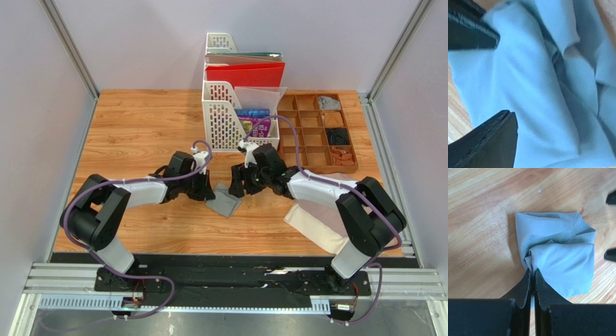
### Compared with the spot at pixel (486, 132), is the cloth at (549, 92) closer to the camera? (Y/N)
N

### Along the viewing direction, how far away is the spot at pixel (545, 95), in millimetres?
184 mm

### In this picture, how far from the camera is the spot at pixel (513, 79), in millimetres?
194 mm

### Say the depth of the spot at pixel (553, 125). Answer in millimetres.
185 mm

### Tell me the distance from the viewpoint to the spot at pixel (602, 16). Answer in millimetres.
181 mm

